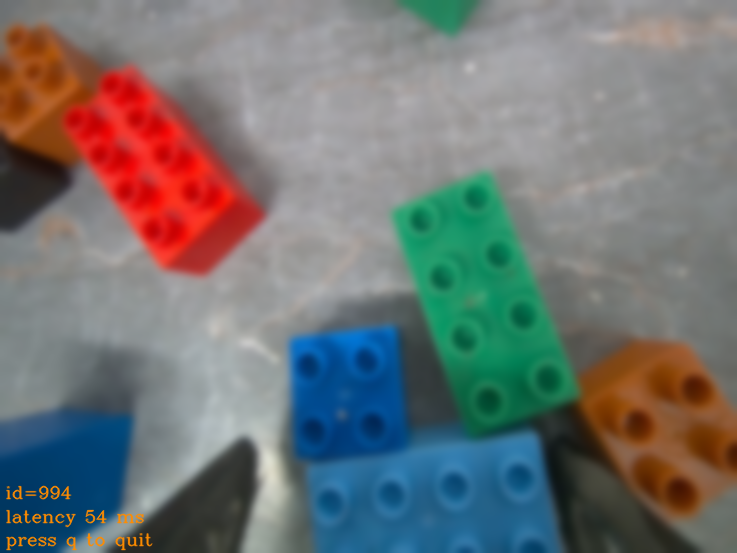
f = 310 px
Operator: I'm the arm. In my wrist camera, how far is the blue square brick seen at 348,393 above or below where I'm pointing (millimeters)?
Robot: 22 mm up
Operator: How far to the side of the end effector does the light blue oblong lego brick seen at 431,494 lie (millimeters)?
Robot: 7 mm right
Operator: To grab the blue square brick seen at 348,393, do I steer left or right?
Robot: left
